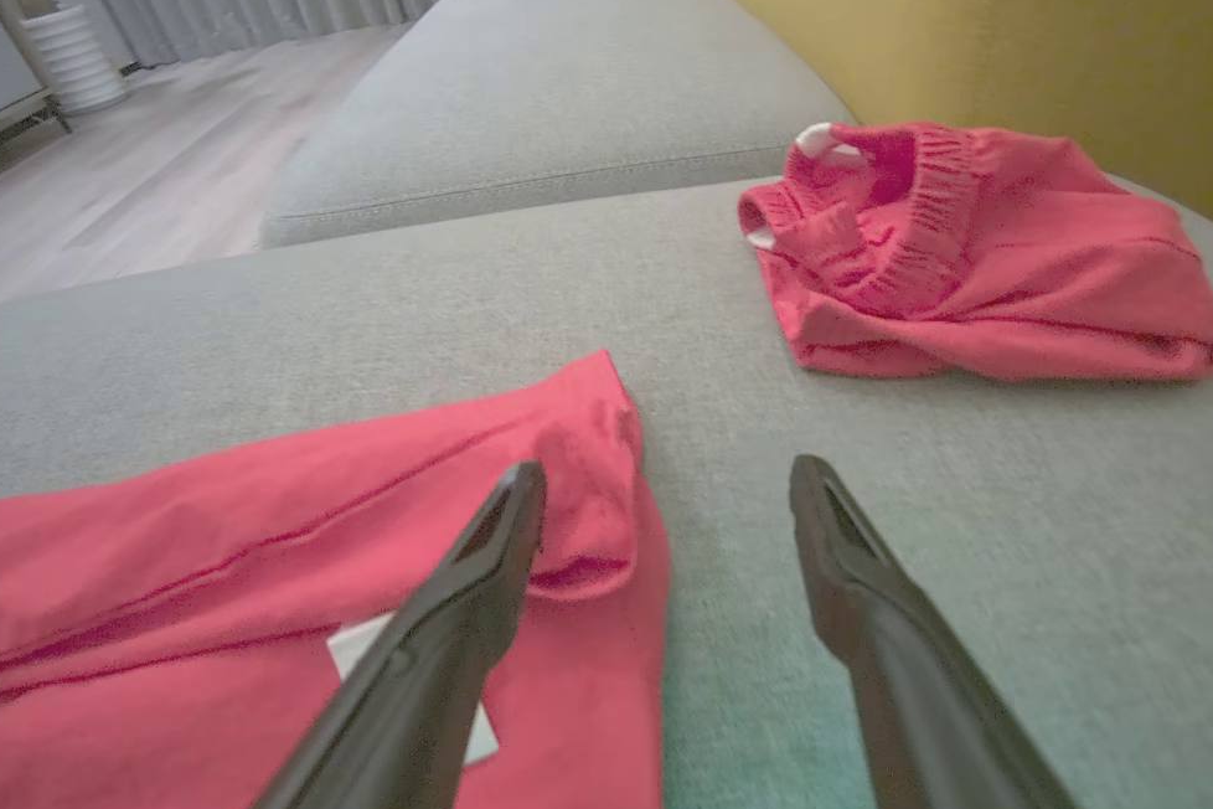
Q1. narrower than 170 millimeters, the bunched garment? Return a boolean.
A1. true

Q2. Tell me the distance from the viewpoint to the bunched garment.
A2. 207 millimeters

